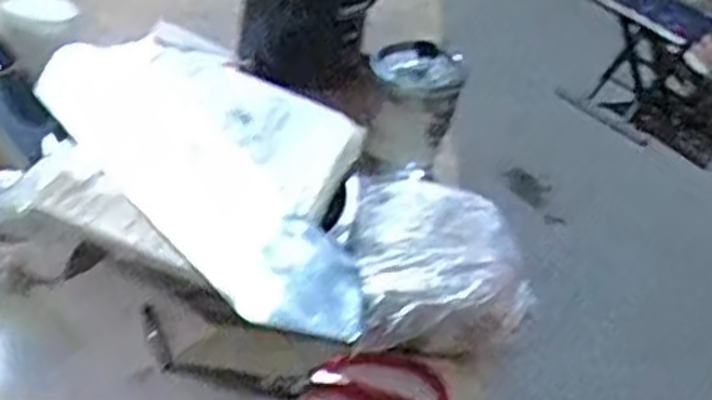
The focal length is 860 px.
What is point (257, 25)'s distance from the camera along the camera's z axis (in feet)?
3.116

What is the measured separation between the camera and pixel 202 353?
60.4 centimetres

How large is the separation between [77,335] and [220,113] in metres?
0.209

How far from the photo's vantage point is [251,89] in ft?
2.406

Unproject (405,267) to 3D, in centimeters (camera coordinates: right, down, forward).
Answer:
(3.6, 4.9, 63.0)

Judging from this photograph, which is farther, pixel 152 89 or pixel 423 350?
pixel 152 89

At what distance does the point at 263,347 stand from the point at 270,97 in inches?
9.05

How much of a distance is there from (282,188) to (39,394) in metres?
0.226

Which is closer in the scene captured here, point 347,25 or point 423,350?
point 423,350

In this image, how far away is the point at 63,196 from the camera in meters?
0.559

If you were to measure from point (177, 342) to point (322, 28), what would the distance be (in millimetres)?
426

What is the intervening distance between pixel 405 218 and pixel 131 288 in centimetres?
20.6

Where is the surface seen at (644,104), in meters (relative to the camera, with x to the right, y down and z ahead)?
(0.901, -0.299, 2.677)

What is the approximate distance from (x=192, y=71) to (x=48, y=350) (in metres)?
0.258

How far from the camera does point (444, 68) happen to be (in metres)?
0.776

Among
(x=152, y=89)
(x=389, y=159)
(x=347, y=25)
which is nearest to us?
(x=152, y=89)

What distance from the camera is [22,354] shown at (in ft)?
1.880

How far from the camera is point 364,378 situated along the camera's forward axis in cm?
59.1

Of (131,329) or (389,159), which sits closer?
(131,329)

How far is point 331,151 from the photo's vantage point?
695 millimetres

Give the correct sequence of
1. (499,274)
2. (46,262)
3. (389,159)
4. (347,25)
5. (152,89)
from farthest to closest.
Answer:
(347,25), (389,159), (152,89), (499,274), (46,262)

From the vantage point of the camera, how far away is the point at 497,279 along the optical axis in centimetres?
63.3

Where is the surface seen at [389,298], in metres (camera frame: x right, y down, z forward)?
(0.023, 0.068, 0.594)
